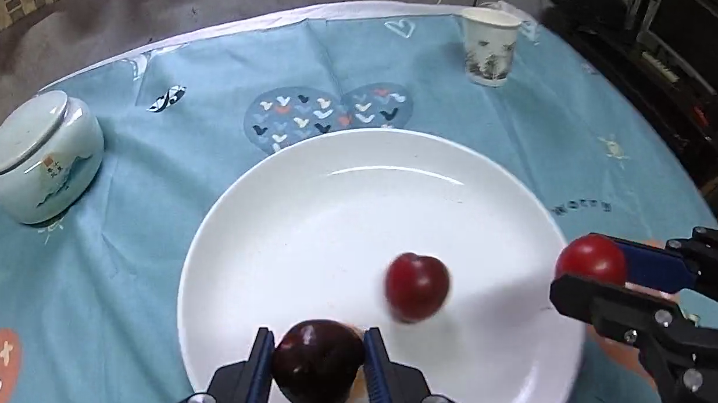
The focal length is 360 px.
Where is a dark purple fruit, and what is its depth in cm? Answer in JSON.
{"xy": [318, 358], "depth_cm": 11.4}
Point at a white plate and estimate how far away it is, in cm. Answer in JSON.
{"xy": [302, 240], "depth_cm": 25.1}
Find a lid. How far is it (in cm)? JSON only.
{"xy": [31, 125], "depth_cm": 23.4}
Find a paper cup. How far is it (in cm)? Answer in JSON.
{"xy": [489, 31], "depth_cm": 29.7}
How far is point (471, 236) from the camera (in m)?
0.245
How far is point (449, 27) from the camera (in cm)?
41.8
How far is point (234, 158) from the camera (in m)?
0.301
